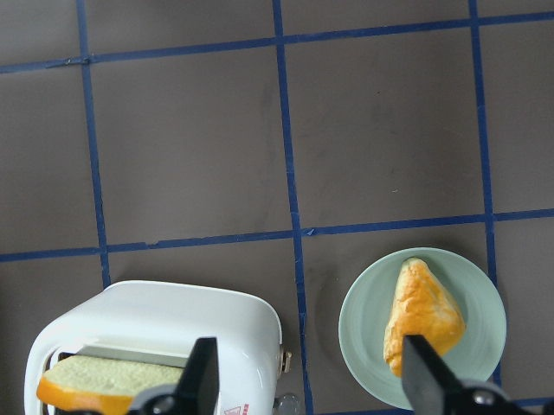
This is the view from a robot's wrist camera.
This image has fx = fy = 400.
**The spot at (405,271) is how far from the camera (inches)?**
19.2 in

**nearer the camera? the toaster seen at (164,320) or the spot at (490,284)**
The toaster seen at (164,320)

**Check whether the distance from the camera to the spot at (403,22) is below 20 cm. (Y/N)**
N

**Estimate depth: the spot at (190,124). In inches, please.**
19.6 in

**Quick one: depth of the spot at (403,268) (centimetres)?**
49.1 cm

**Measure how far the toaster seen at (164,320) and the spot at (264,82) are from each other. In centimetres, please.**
29.9 cm

